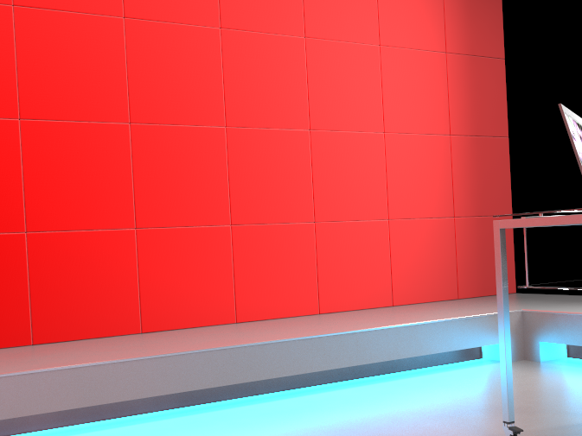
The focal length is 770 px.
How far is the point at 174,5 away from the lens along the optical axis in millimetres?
3814

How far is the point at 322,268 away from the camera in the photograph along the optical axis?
416 centimetres

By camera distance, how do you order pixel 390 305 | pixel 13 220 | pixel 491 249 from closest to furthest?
pixel 13 220 < pixel 390 305 < pixel 491 249

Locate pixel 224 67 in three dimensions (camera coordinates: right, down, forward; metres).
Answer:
(-0.34, -0.76, 3.93)

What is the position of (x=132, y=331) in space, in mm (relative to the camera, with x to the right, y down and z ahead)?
(-747, 539, 3607)

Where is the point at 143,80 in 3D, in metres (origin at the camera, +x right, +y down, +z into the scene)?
(-0.70, -0.66, 3.71)

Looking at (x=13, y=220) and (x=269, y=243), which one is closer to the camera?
(x=13, y=220)

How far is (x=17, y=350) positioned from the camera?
10.5ft

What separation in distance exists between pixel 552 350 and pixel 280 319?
1363mm

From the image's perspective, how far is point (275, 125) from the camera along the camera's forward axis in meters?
4.06

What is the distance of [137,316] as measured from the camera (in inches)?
143

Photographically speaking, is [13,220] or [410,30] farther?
[410,30]

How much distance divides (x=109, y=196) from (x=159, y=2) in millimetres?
985

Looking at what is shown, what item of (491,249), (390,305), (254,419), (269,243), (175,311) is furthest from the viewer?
(491,249)

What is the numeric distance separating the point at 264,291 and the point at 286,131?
2.81 feet

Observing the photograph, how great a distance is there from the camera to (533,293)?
4.76 m

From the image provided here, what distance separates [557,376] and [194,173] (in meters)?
1.94

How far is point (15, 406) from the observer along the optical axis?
2.57 meters

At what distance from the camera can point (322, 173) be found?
13.8ft

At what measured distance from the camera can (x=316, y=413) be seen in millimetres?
2836

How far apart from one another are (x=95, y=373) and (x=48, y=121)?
1307 millimetres

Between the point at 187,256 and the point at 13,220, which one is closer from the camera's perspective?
the point at 13,220

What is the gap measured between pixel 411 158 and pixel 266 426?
228 cm
